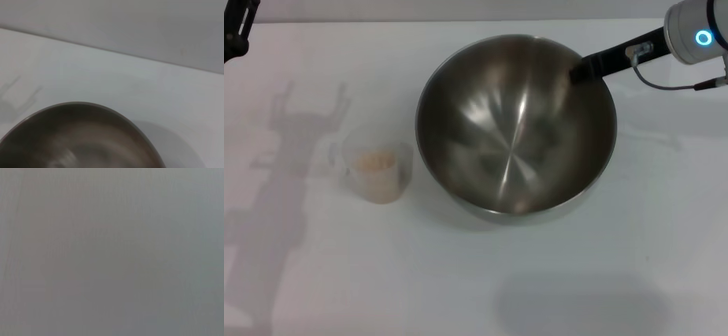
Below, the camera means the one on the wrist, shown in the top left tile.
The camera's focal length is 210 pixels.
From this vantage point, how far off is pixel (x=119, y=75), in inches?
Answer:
Approximately 16.2 in.
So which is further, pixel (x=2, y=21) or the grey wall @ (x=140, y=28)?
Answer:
Pixel (x=2, y=21).
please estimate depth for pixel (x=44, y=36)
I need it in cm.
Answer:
Approximately 54.0 cm.
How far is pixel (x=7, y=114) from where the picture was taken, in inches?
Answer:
Approximately 15.9 in.
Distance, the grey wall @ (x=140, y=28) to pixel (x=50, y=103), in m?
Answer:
Approximately 0.216 m.
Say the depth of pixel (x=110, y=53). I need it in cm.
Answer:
Approximately 45.7 cm.
